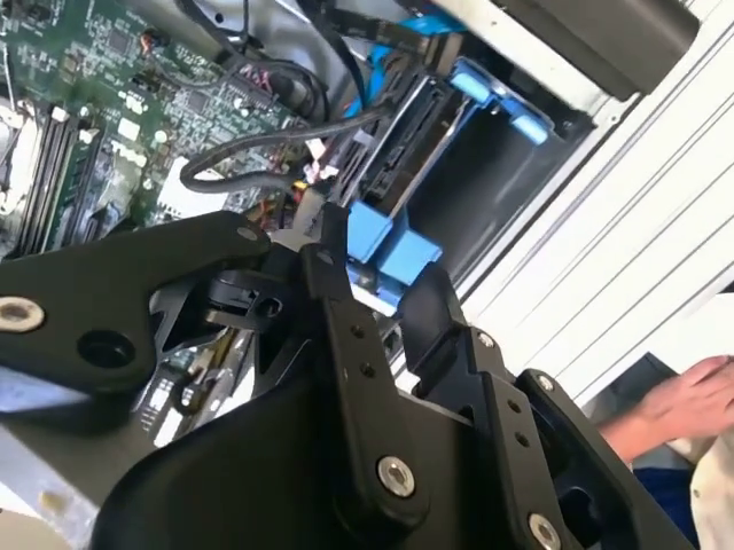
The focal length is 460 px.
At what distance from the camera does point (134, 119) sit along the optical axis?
32.9 centimetres

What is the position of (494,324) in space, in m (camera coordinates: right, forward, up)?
(0.123, 0.431, -0.049)

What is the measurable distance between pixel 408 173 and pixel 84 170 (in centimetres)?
26.5

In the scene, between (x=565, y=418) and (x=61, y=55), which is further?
(x=61, y=55)

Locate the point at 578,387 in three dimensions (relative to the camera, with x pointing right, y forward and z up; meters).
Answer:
(0.222, 0.470, -0.120)

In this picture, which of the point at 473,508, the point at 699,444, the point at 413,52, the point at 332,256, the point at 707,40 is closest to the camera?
the point at 473,508

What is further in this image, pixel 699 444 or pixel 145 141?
pixel 699 444

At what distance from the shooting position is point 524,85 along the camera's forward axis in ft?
0.600

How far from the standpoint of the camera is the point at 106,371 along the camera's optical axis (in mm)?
64

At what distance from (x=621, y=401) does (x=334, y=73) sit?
0.601 m

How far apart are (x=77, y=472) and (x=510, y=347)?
0.425 m

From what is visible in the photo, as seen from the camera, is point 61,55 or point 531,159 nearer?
point 531,159

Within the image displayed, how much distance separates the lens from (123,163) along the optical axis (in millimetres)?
344

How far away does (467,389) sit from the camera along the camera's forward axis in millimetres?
107

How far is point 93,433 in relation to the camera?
6.6cm

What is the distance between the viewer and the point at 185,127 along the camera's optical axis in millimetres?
331

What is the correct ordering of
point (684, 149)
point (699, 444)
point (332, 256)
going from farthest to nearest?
point (699, 444), point (684, 149), point (332, 256)

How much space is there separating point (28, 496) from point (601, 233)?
1.328 feet

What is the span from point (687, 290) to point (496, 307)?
0.170 m

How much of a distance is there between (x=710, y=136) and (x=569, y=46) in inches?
9.81

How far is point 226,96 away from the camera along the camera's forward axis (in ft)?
1.050

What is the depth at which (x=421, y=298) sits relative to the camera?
0.149 metres

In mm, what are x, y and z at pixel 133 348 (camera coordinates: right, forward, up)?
(-35, 69, -12)
